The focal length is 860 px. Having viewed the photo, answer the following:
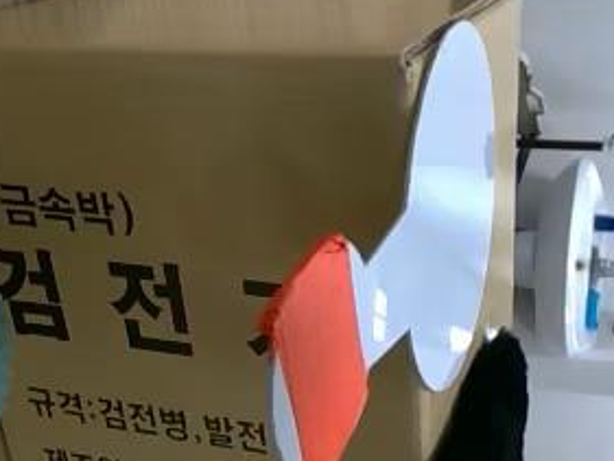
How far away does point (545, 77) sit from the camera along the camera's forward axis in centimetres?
246.8

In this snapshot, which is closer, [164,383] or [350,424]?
[350,424]

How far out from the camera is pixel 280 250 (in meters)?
0.153

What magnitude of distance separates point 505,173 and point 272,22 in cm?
7.6

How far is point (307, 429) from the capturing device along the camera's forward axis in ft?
0.341

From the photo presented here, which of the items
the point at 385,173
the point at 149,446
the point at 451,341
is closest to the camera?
the point at 385,173

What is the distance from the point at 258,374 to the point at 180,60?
0.198ft

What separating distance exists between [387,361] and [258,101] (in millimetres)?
51

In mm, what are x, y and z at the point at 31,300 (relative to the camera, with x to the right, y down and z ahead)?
(-55, 14, 182)

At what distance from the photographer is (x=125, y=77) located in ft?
0.501

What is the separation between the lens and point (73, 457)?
0.198 meters

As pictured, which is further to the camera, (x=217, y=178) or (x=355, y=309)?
(x=217, y=178)

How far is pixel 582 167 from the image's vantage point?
2261 mm

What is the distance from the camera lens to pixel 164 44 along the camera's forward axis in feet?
0.495

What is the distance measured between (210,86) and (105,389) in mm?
73

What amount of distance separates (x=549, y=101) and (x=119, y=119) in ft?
8.573

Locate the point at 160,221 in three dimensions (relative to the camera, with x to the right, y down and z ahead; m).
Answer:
(-0.026, -0.001, 0.162)

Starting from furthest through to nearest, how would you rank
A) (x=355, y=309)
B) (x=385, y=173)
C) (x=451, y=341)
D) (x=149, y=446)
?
(x=149, y=446) > (x=451, y=341) > (x=385, y=173) > (x=355, y=309)

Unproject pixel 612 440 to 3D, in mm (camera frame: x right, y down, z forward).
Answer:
(931, 641, 2481)

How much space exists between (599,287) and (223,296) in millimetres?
2509

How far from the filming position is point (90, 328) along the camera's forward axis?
17.9 centimetres

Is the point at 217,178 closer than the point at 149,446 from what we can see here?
Yes

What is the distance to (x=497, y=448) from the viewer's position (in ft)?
0.624
